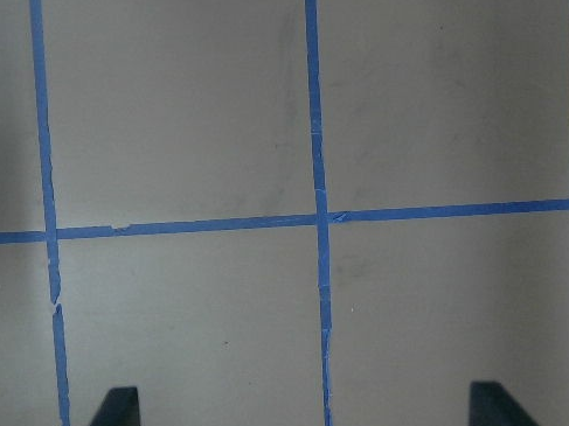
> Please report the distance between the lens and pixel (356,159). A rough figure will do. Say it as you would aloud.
Forty-nine centimetres.
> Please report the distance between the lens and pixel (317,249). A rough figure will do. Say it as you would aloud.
Forty-nine centimetres.
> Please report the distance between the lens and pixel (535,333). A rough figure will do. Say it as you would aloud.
Fifty-one centimetres.
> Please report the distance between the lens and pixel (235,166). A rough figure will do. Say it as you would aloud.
Forty-eight centimetres.
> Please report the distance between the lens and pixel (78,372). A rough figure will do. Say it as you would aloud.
Forty-nine centimetres.
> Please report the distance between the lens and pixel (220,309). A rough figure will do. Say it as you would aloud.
Forty-nine centimetres.
